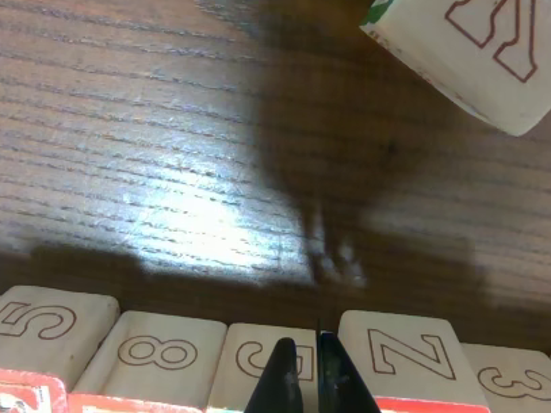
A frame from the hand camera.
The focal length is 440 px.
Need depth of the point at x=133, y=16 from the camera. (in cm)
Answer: 9.5 cm
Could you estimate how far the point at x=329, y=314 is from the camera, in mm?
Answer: 119 mm
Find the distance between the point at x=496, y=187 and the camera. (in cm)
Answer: 10.2 cm
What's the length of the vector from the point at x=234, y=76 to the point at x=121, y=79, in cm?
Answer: 2.6 cm
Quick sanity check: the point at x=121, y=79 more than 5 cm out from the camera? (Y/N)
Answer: Y
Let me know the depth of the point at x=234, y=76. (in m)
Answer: 0.098 m
